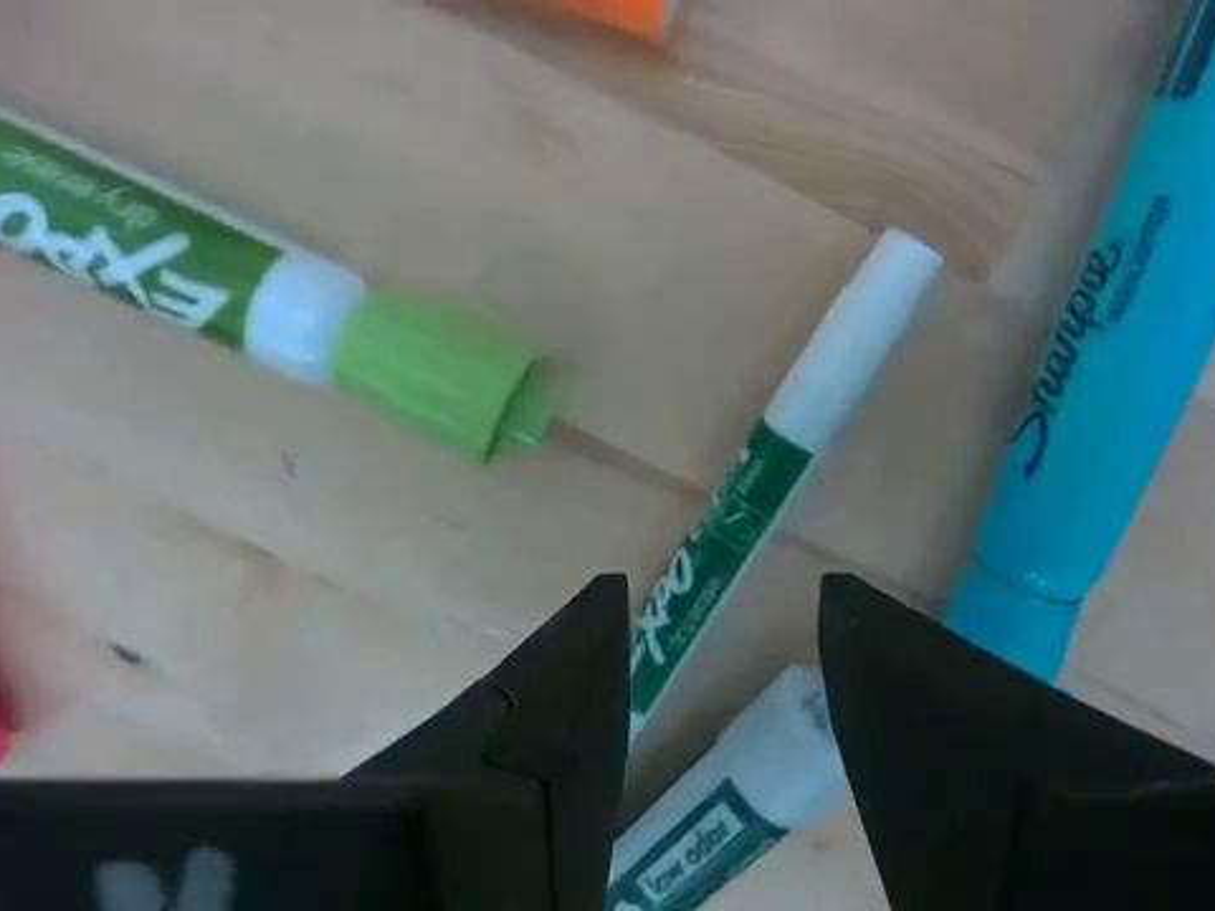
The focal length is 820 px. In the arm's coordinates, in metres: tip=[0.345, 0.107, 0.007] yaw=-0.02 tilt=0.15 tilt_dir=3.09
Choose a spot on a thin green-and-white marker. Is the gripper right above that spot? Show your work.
Thin green-and-white marker: at (750, 514)
Where the gripper would land: (729, 566)
Gap right in the image: about 0.002 m
Gap up in the image: about 0.008 m
Image right, in the arm's axes = (cos(yaw), sin(yaw)) = (cos(-0.02), sin(-0.02)) = (1.000, -0.020)
Image up, in the arm's axes = (-sin(yaw), cos(yaw)) = (0.020, 1.000)
Move = gap right * image right + gap up * image up = 0.002 * (1.000, -0.020) + 0.008 * (0.020, 1.000) = (0.002, 0.008) m
New position = tip + move = (0.345, 0.107) + (0.002, 0.008) = (0.347, 0.115) m
Length of the move = sqrt(0.002^2 + 0.008^2) = 0.008 m
Lined up (within 0.02 m)? 0.008 < 0.02, so yes
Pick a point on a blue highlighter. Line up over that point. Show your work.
Blue highlighter: at (1152, 330)
Where the gripper would land: (729, 566)
Gap right in the image: about 0.047 m
Gap up in the image: about 0.037 m
Image right, in the arm's axes = (cos(yaw), sin(yaw)) = (cos(-0.02), sin(-0.02)) = (1.000, -0.020)
Image up, in the arm's axes = (-sin(yaw), cos(yaw)) = (0.020, 1.000)
Move = gap right * image right + gap up * image up = 0.047 * (1.000, -0.020) + 0.037 * (0.020, 1.000) = (0.048, 0.036) m
New position = tip + move = (0.345, 0.107) + (0.048, 0.036) = (0.393, 0.143) m
Length of the move = sqrt(0.048^2 + 0.036^2) = 0.060 m
Lined up before moving (within 0.02 m)? 0.060 >= 0.02, so no
